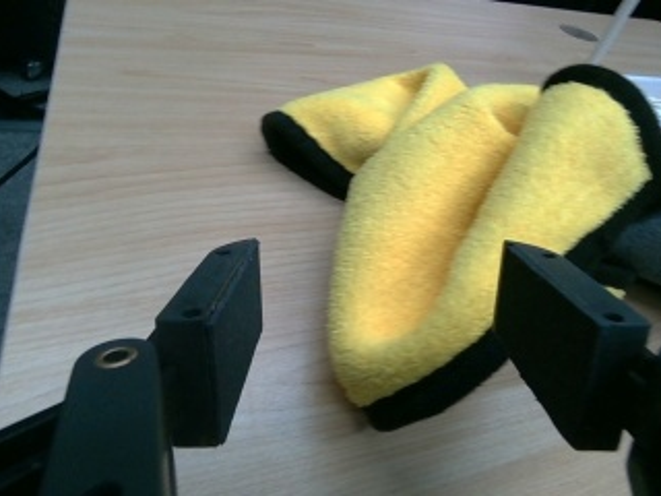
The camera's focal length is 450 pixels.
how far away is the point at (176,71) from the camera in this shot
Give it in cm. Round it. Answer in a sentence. Seen from the camera, the point at (176,71) lies at a depth of 30 cm.
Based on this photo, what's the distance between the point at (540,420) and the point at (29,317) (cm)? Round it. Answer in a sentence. As the crow flies, the point at (540,420) to the point at (29,317) is 19 cm.
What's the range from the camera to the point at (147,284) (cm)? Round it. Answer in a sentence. From where the picture was taken, the point at (147,284) is about 18 cm away.
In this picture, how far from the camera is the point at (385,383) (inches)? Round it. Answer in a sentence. The point at (385,383) has a depth from the camera of 5 in.
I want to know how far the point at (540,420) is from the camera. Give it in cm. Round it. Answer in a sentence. The point at (540,420) lies at roughly 17 cm from the camera.
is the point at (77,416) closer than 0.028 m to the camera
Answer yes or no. No
